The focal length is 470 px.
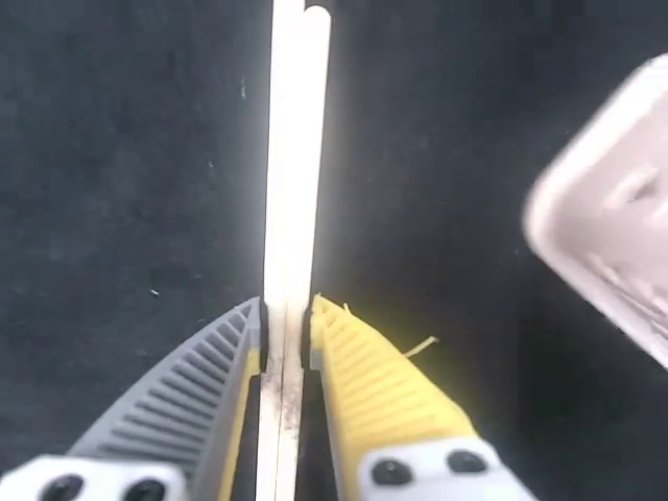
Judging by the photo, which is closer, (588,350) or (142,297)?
(142,297)

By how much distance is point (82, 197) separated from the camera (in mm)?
123

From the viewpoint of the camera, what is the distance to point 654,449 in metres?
0.184

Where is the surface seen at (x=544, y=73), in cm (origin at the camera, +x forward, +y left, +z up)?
(12.8, -5.7, 4.8)

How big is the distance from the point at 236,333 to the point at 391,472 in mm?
53

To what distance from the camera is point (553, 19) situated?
4.87 inches

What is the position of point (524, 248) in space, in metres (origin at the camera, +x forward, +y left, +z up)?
(0.147, -0.060, 0.001)

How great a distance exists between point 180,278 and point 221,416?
0.055 m

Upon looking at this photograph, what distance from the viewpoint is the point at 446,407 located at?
90 mm

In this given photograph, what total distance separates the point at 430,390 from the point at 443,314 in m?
0.060

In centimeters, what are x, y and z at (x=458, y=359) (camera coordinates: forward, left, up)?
(16.1, -4.3, -3.7)

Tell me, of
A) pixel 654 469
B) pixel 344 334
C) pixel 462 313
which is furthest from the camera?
pixel 654 469

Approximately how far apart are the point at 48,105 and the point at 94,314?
5.8cm

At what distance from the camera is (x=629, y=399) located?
0.175 m

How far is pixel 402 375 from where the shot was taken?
0.330 feet

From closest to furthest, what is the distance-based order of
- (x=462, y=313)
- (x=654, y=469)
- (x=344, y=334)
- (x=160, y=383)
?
(x=160, y=383) → (x=344, y=334) → (x=462, y=313) → (x=654, y=469)

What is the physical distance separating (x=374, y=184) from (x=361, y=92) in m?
0.025

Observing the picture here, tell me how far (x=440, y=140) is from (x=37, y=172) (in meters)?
0.105

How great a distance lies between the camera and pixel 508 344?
16.2 centimetres

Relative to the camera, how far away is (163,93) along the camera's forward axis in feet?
0.378

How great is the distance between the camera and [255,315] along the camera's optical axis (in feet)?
0.399

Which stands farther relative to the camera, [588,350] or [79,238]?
[588,350]

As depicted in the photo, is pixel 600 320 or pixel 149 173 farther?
pixel 600 320
